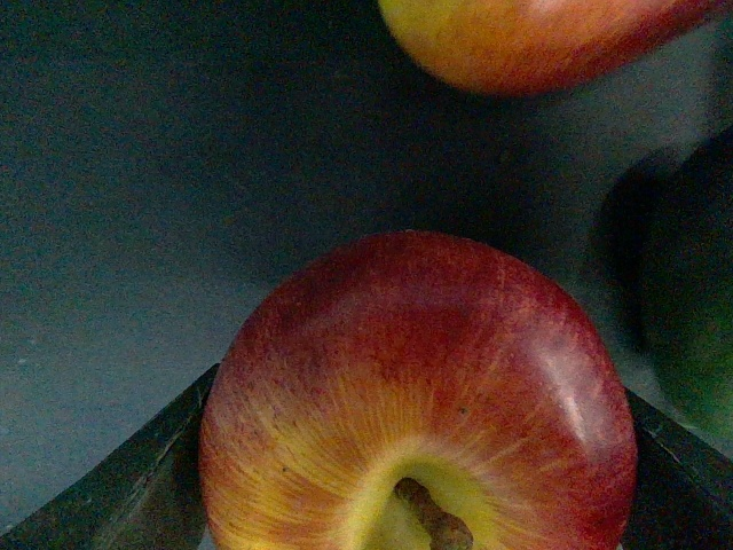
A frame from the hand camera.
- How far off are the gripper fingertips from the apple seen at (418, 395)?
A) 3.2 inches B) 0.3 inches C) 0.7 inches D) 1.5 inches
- D
